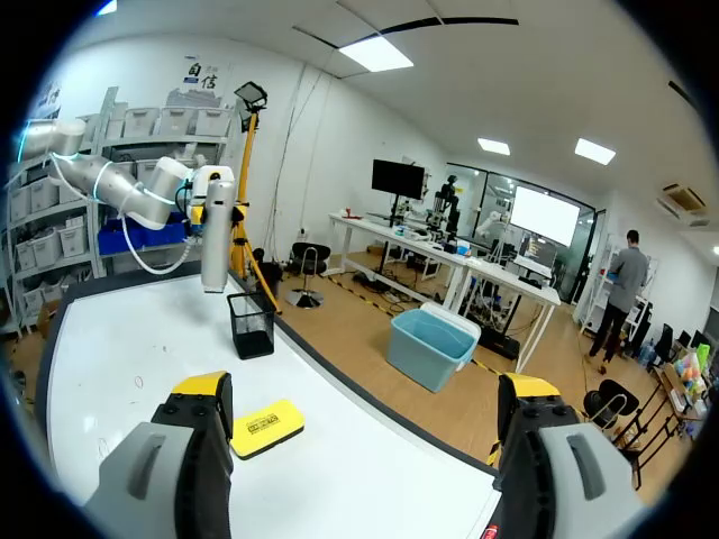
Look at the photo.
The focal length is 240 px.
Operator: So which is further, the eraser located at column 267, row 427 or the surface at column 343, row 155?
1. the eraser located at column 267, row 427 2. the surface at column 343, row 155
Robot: 2. the surface at column 343, row 155
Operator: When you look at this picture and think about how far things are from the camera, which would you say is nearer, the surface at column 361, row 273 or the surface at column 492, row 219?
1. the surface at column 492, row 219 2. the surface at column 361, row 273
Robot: 1. the surface at column 492, row 219
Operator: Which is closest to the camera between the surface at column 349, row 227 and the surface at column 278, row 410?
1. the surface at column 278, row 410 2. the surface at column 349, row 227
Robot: 1. the surface at column 278, row 410
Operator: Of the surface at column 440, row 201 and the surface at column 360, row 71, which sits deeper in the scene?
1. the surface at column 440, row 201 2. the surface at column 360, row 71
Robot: 1. the surface at column 440, row 201
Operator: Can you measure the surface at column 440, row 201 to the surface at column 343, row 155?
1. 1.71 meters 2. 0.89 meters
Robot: 1. 1.71 meters
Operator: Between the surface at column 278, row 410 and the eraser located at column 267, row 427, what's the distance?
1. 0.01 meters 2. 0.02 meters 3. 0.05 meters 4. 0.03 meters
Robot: 4. 0.03 meters
